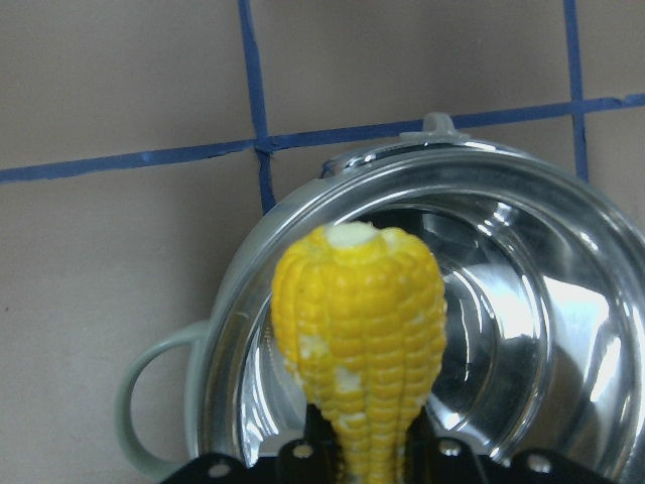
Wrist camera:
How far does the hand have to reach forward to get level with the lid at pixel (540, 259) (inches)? 4.5 inches.
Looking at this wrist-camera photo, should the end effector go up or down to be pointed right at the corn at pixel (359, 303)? Up.
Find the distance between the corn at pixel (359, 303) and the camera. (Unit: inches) 4.8 inches.
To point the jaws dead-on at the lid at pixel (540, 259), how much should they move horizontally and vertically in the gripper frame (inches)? Right by 4.3 inches, up by 1.4 inches.
